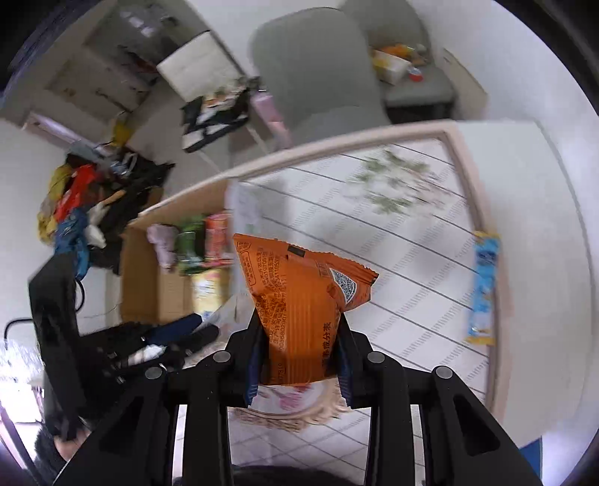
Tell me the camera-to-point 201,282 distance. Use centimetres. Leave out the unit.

39.5

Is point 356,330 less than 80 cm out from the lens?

yes

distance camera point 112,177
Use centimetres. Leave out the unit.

155.9

